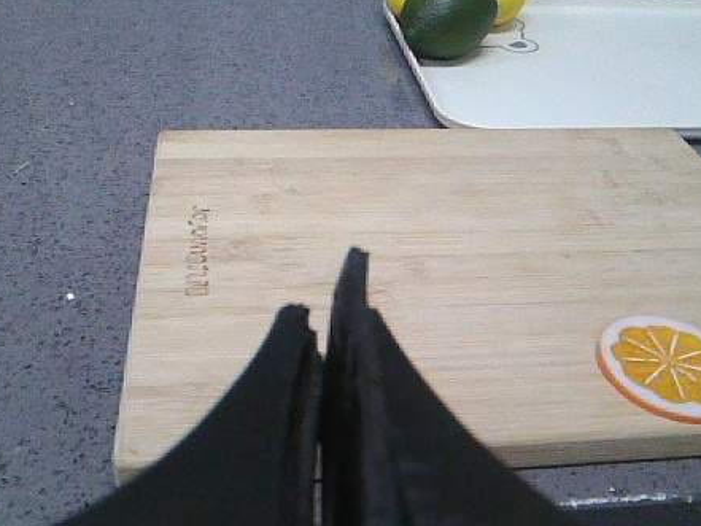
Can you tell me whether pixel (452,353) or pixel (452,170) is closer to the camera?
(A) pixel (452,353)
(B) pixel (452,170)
(A) pixel (452,353)
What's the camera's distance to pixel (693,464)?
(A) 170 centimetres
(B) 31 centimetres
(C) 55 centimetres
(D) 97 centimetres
(B) 31 centimetres
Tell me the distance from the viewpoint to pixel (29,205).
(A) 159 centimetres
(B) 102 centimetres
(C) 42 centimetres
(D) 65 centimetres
(C) 42 centimetres
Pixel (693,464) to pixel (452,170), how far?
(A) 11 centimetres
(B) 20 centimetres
(B) 20 centimetres
